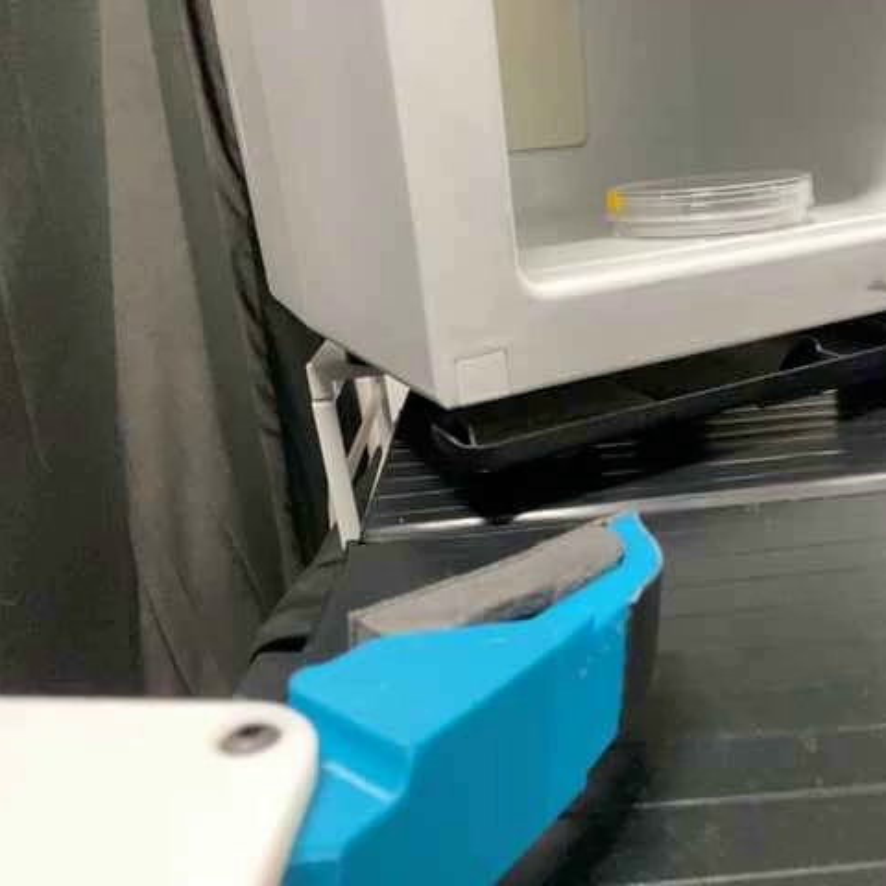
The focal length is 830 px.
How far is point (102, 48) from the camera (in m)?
0.72
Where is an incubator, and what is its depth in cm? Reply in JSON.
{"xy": [399, 240], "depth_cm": 27.3}
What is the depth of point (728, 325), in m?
0.32
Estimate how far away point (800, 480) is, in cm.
28.9
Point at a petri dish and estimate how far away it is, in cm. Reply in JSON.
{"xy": [707, 202], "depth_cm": 35.4}
